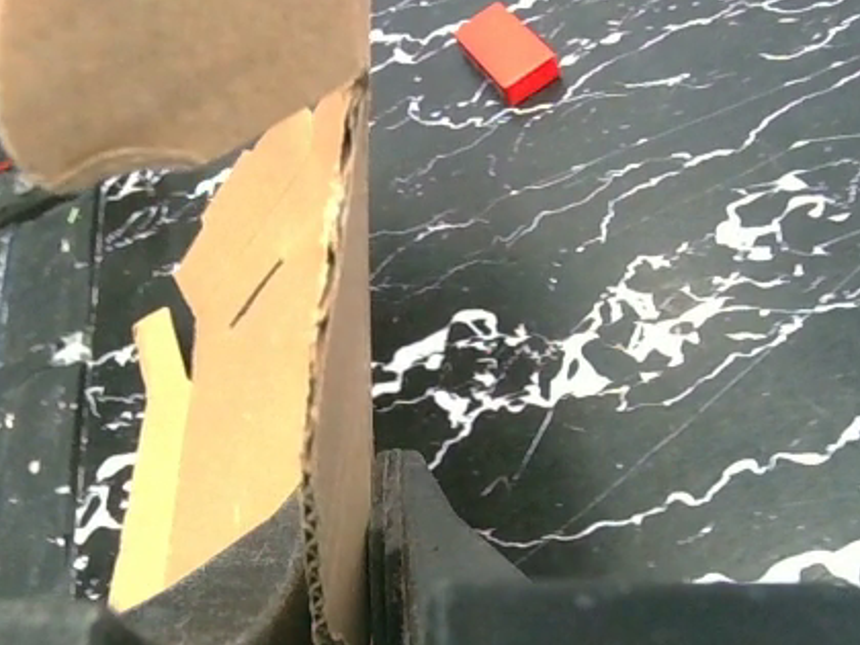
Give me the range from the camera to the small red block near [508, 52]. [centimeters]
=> 38.8cm.
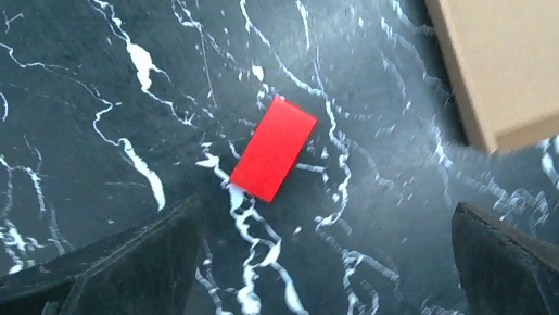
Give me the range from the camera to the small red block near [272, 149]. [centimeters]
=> 25.1cm.
